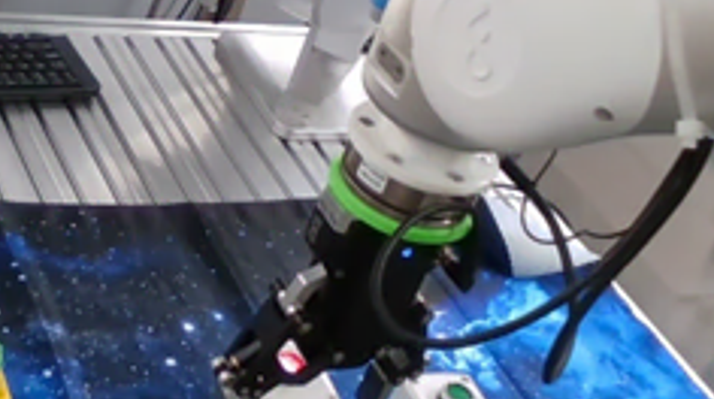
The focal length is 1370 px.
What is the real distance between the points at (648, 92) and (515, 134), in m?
0.063
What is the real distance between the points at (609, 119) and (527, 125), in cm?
3.4
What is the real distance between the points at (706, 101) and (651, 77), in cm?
2.1
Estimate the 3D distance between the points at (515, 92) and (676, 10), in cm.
7.5
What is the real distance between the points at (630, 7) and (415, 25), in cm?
10.4
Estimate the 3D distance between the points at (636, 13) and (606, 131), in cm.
5.4
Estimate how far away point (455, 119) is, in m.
0.571
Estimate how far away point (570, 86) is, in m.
0.522
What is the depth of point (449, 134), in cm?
73.4
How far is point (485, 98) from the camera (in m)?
0.551
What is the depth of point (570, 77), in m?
0.521
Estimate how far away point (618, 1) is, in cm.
50.0
